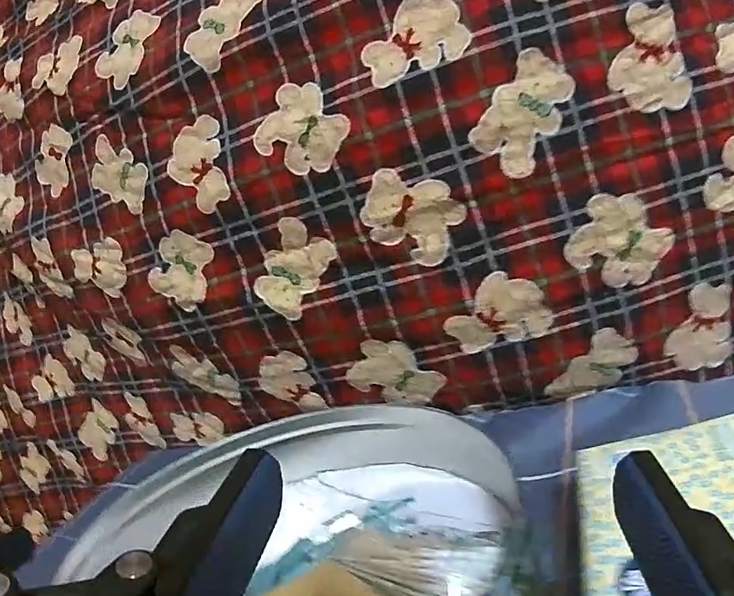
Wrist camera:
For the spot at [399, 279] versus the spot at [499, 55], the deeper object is the spot at [399, 279].
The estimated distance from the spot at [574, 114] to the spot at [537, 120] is 2.6 centimetres.
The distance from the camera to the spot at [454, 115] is 34.1 centimetres.
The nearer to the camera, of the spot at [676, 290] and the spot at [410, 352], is the spot at [676, 290].
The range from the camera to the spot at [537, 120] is 32.8 centimetres.
